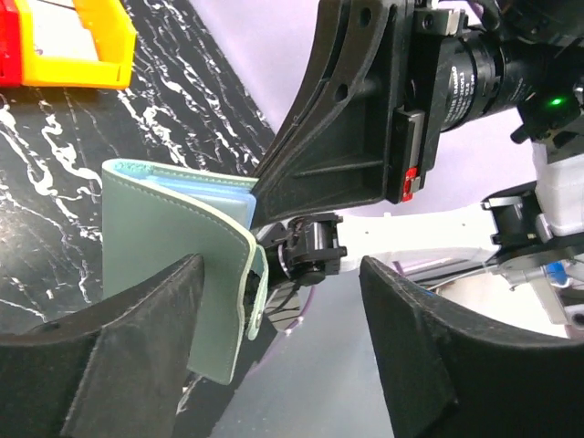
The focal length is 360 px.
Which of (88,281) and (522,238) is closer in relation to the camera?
(88,281)

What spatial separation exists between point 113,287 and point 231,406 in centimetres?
32.4

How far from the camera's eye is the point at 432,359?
76mm

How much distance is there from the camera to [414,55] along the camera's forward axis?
0.551 feet

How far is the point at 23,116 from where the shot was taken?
36.1 cm

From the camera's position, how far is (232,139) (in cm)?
60.7

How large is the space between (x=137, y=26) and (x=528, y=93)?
0.529 m

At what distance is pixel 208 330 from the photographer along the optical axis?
0.163 m

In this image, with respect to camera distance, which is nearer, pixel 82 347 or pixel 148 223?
pixel 82 347

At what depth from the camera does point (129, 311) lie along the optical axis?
8.5 cm

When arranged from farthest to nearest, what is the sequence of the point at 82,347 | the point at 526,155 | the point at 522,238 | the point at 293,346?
the point at 526,155 > the point at 293,346 > the point at 522,238 > the point at 82,347

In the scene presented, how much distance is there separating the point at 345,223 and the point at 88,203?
302 millimetres

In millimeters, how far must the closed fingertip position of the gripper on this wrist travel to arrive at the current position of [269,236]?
422

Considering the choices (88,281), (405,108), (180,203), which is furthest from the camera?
(88,281)

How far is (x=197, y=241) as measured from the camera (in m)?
0.147

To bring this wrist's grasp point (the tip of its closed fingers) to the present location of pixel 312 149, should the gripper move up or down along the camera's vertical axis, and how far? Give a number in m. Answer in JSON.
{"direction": "up", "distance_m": 0.055}

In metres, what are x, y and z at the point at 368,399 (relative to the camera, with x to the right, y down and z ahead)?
(0.153, 0.328, 0.656)

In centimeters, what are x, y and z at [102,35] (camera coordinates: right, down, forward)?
(-21.8, -22.3, 42.1)

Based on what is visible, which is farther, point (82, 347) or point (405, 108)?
point (405, 108)

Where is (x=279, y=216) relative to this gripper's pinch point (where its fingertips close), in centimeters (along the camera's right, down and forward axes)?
(-0.1, -2.1, 4.2)

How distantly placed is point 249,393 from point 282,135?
384 mm

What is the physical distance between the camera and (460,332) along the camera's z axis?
0.231 ft

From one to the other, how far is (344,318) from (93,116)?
20.87 inches

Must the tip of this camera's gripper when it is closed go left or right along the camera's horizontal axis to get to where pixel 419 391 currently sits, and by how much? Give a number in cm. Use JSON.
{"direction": "right", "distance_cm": 3.3}

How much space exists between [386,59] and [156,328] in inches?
5.82

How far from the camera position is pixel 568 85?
205 millimetres

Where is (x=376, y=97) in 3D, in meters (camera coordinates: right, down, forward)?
(0.045, -0.062, 0.176)
